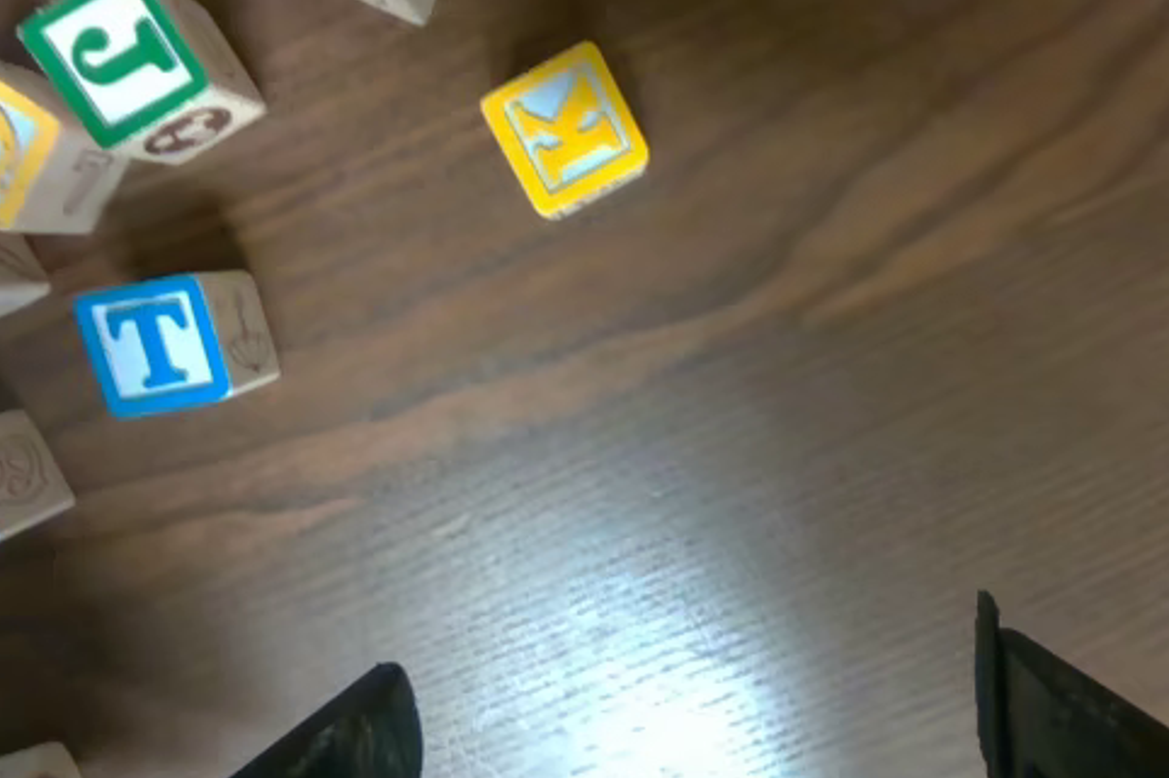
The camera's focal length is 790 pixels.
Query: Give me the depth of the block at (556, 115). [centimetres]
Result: Roughly 18.3 centimetres
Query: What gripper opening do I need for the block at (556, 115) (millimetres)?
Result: Roughly 30 millimetres
